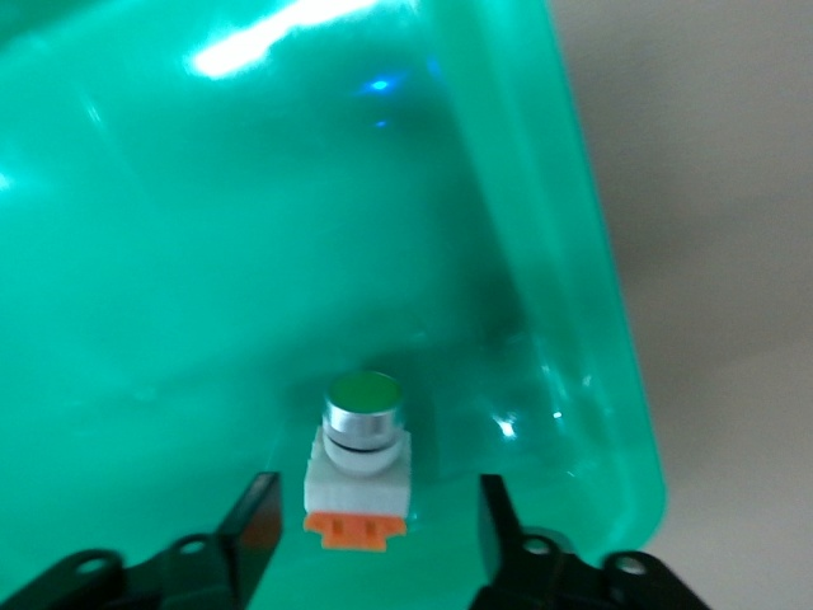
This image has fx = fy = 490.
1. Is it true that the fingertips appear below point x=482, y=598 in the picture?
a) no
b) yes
a)
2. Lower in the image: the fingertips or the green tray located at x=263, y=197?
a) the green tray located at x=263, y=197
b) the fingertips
b)
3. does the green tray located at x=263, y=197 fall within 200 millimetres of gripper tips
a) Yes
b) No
a)
